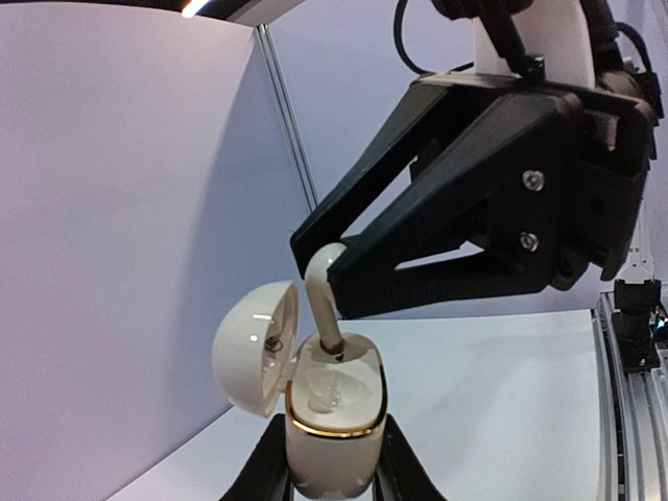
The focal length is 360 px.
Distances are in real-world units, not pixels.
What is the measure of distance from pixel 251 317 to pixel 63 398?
60.4cm

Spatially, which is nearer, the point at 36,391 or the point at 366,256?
the point at 366,256

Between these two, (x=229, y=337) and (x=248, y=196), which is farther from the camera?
(x=248, y=196)

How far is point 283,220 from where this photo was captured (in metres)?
0.946

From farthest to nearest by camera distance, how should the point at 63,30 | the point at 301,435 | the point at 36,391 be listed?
the point at 63,30, the point at 36,391, the point at 301,435

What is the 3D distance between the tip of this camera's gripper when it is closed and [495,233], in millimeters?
80

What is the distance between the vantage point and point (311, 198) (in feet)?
3.376

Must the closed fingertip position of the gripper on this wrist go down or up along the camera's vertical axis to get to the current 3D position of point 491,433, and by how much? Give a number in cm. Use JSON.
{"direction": "down", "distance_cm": 22.4}

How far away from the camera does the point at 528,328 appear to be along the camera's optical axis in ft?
2.204

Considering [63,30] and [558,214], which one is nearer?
[558,214]

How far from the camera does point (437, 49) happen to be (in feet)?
2.354

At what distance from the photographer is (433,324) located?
0.846 meters

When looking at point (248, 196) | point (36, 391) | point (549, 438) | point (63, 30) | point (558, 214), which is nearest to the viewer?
point (558, 214)

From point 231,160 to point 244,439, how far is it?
2.039ft

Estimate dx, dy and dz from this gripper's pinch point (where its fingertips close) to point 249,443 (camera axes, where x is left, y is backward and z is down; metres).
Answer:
(0.149, -0.480, 0.311)

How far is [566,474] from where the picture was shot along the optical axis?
0.310 m

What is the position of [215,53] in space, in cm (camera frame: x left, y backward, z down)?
(29.8, -79.7, -49.6)

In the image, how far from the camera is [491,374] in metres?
0.574

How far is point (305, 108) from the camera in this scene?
962mm

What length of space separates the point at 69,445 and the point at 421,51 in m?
1.083

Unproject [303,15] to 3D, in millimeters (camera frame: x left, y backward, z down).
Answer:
(79, -868, -657)

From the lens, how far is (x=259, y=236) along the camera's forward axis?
869 millimetres

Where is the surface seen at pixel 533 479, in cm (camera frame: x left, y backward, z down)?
(-25.4, -32.7, 29.3)

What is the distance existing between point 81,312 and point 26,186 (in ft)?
0.775

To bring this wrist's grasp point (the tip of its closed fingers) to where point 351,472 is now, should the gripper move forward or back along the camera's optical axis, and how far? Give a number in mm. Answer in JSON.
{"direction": "back", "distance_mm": 23}

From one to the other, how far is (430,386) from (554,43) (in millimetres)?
622

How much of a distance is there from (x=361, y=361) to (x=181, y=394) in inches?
26.70
